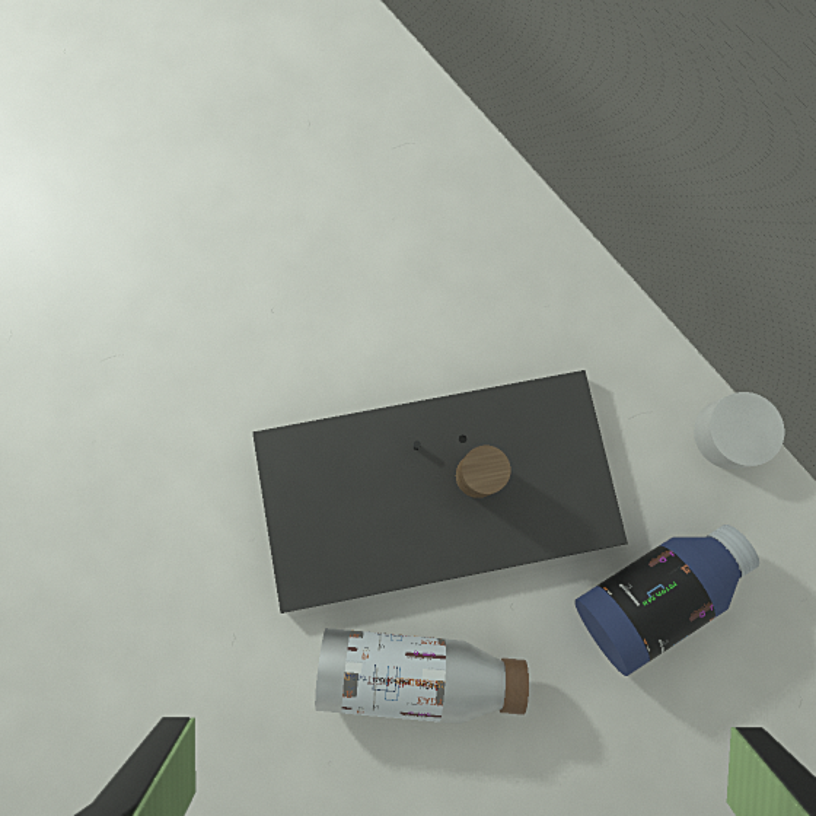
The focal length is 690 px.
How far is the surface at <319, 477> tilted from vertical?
approx. 90 deg

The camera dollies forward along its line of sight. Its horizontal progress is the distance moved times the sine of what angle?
approx. 11 deg

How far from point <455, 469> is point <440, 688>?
approx. 12.7 centimeters

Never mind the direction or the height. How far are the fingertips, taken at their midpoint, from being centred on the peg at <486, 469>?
approx. 8.6 centimeters

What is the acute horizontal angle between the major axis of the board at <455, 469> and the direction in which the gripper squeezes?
approx. 12 deg

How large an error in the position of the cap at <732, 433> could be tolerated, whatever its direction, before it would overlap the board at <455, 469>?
approx. 6.5 centimeters

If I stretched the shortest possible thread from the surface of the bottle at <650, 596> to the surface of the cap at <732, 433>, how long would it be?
approx. 3.9 centimeters

